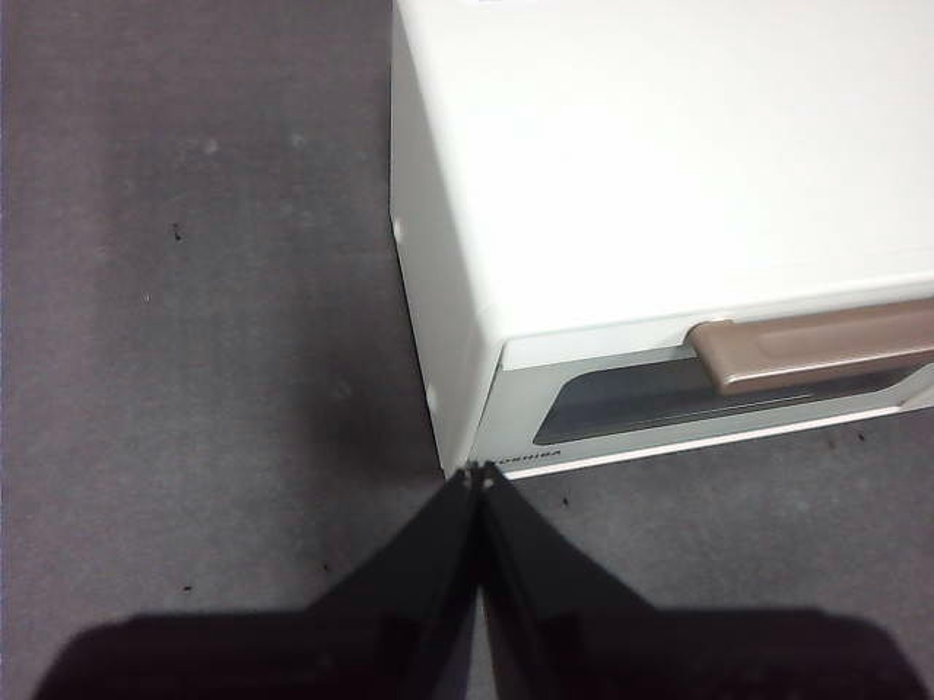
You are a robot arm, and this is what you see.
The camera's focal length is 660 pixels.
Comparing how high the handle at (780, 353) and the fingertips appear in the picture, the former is higher.
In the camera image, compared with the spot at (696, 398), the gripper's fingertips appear lower.
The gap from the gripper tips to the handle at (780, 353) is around 16.6 centimeters.
